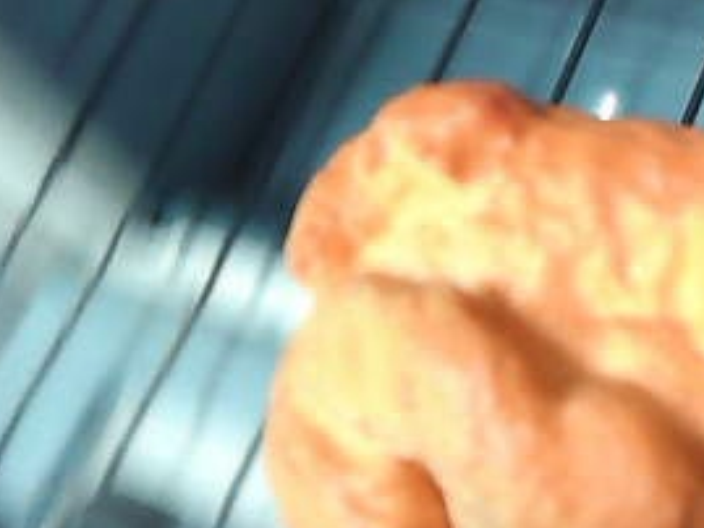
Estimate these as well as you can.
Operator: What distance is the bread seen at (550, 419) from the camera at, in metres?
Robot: 0.087 metres
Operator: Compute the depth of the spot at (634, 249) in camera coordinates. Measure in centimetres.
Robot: 9.4 centimetres
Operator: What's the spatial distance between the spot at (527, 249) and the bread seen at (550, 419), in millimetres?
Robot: 15 millimetres
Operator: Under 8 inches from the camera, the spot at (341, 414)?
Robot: Yes
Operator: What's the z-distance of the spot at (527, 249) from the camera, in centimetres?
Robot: 9.5 centimetres
